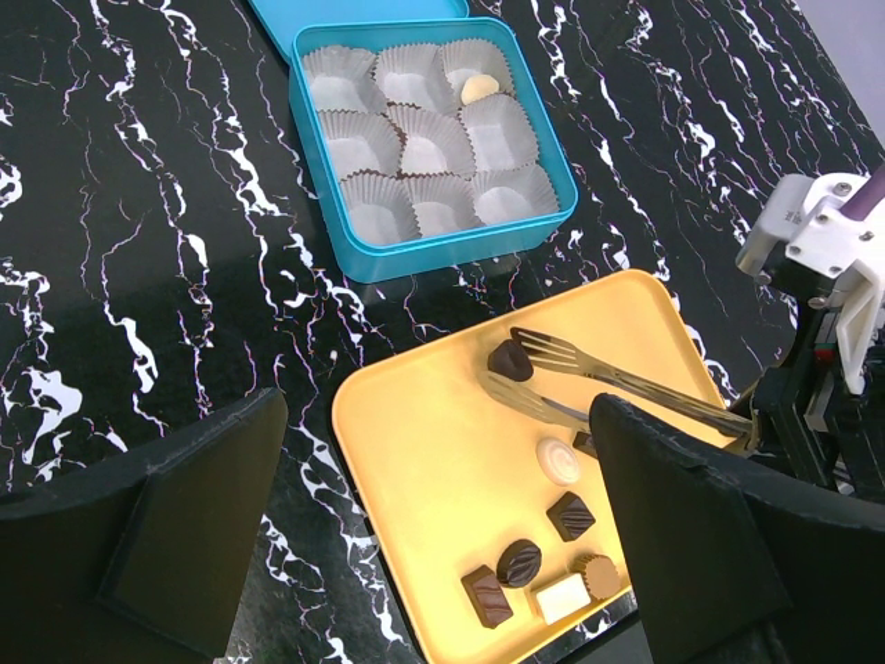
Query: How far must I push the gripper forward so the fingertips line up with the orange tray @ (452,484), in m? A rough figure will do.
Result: Approx. 0.09 m.
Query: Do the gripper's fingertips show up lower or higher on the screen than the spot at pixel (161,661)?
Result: Higher.
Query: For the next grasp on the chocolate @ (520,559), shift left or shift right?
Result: Right.
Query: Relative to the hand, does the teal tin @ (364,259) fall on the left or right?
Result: Left.
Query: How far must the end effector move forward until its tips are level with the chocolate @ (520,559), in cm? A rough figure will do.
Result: Approx. 4 cm.
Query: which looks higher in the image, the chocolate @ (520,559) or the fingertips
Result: The fingertips.
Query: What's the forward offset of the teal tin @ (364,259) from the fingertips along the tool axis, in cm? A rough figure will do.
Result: Approx. 20 cm.
